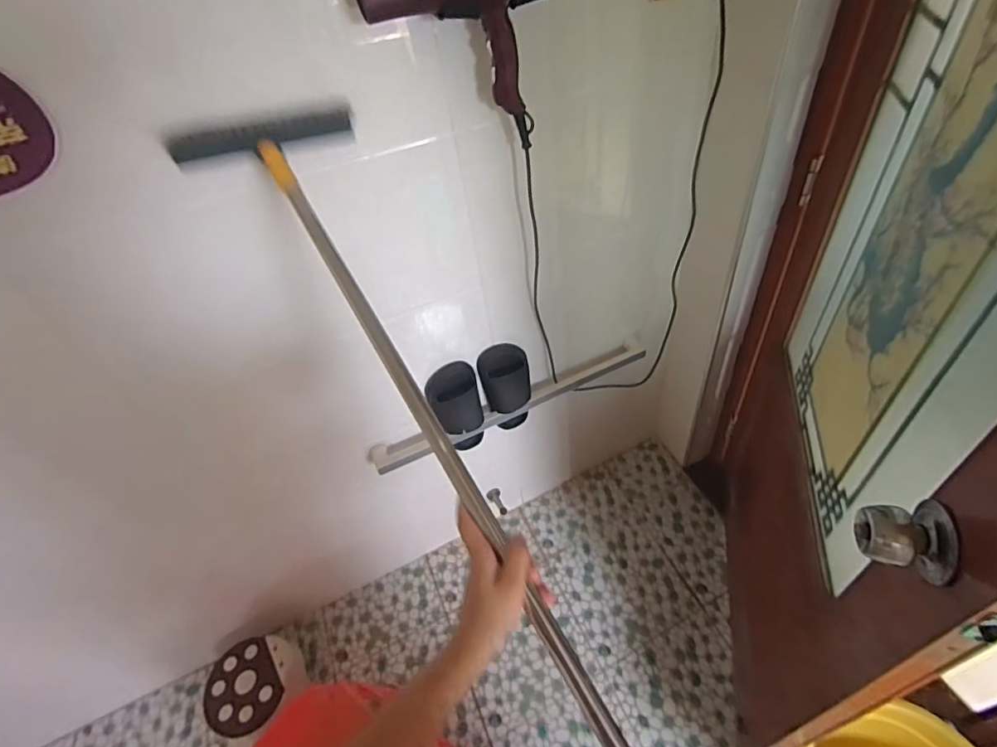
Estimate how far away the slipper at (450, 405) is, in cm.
112.0
